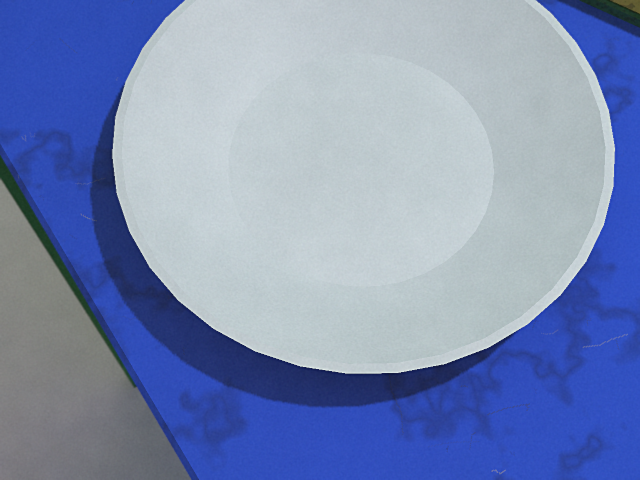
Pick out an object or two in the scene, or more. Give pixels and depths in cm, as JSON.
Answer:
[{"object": "plate", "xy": [364, 173], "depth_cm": 33.1}]

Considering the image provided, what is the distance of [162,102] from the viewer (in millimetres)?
327

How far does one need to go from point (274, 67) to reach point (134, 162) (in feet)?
0.220

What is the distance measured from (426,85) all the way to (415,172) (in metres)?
0.036

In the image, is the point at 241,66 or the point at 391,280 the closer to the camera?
the point at 391,280

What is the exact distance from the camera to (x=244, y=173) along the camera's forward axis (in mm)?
331

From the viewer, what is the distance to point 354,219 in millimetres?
324

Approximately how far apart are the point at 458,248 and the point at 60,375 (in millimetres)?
861

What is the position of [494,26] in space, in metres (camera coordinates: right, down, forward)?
(0.062, -0.075, 0.341)

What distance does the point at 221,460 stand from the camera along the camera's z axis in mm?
295

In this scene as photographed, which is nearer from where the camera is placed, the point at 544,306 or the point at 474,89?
the point at 544,306

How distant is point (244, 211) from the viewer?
0.325 meters

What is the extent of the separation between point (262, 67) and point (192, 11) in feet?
0.103

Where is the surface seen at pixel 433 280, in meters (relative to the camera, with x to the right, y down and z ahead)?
(0.037, 0.013, 0.313)

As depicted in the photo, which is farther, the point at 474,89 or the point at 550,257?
the point at 474,89

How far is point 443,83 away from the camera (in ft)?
1.136

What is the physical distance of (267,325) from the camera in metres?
0.292

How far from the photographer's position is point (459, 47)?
13.62 inches
